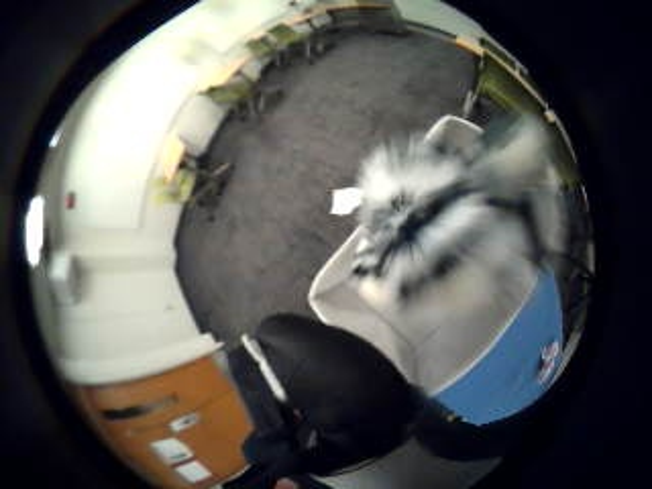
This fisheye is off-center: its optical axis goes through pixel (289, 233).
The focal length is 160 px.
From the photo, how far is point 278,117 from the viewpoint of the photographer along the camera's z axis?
60.14 inches

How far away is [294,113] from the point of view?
142.9 centimetres

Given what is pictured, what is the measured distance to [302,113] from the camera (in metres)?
1.38
